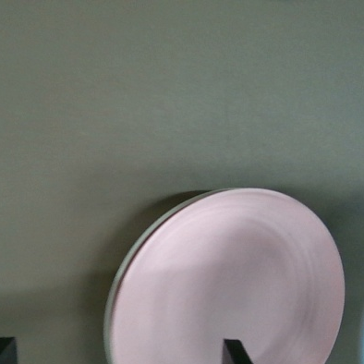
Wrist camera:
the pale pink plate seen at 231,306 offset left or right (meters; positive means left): -0.082
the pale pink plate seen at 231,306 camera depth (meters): 0.287
